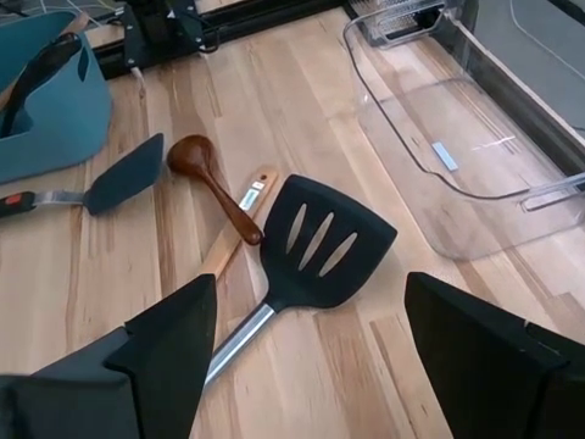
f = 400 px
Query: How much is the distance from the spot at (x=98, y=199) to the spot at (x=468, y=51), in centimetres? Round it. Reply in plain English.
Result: Measured in 3D, the distance from the spot at (x=98, y=199) to the spot at (x=468, y=51) is 48 centimetres.
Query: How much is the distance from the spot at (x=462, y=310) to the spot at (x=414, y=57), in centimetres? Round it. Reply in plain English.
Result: Measured in 3D, the distance from the spot at (x=462, y=310) to the spot at (x=414, y=57) is 52 centimetres.
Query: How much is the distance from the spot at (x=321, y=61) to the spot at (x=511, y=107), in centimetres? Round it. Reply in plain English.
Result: Measured in 3D, the distance from the spot at (x=321, y=61) to the spot at (x=511, y=107) is 25 centimetres.
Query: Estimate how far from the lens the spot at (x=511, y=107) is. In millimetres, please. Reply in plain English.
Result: The spot at (x=511, y=107) appears at a camera distance of 442 millimetres.
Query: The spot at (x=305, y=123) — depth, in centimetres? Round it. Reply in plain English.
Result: The spot at (x=305, y=123) appears at a camera distance of 49 centimetres.
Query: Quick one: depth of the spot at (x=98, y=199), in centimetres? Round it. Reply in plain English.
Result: The spot at (x=98, y=199) is at a depth of 44 centimetres.
